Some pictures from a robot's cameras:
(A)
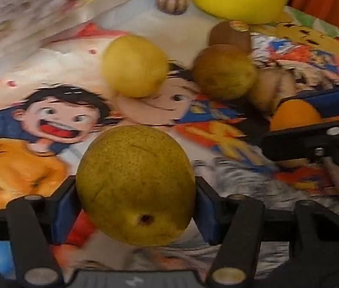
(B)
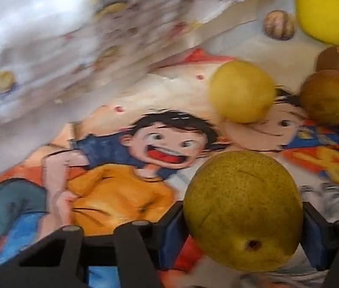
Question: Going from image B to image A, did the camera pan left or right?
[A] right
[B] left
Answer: A

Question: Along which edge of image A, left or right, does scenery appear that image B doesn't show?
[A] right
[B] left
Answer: A

